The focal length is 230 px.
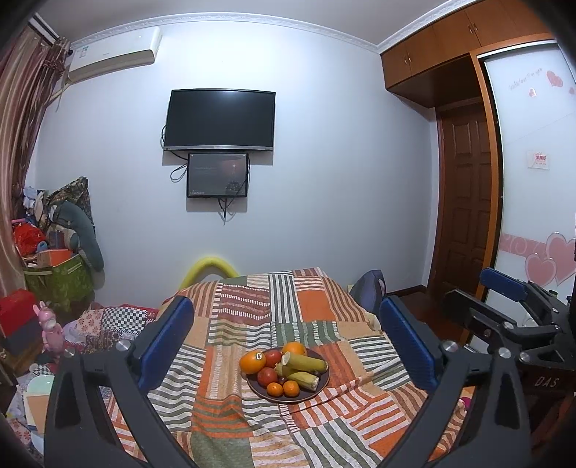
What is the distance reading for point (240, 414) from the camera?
12.66 inches

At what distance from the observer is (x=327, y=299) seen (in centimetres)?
83.0

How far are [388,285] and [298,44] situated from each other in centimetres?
236.7

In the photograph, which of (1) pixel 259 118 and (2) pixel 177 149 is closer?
(2) pixel 177 149

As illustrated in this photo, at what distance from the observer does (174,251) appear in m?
1.423

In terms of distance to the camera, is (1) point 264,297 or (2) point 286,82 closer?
(1) point 264,297

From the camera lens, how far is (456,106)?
4.975 feet

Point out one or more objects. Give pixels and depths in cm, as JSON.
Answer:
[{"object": "wooden door", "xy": [467, 201], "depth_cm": 162.0}, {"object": "TV", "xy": [220, 120], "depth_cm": 130.0}, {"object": "table", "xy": [250, 319], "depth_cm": 68.2}, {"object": "dark bag", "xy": [369, 290], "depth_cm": 163.8}]

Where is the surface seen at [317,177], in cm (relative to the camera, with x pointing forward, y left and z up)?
(163.2, -21.5, 41.7)

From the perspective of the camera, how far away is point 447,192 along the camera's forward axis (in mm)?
1851

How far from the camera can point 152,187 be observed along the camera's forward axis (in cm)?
130.9

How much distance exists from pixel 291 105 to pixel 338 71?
598 mm

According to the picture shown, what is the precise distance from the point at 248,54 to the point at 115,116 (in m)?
1.107

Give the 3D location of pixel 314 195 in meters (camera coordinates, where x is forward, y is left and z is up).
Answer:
(1.648, -0.193, 0.288)

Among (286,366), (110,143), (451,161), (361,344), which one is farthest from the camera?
(451,161)

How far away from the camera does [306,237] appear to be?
5.536 ft

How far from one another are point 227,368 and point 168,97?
5.412ft

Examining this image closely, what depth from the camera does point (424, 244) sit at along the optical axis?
2116mm
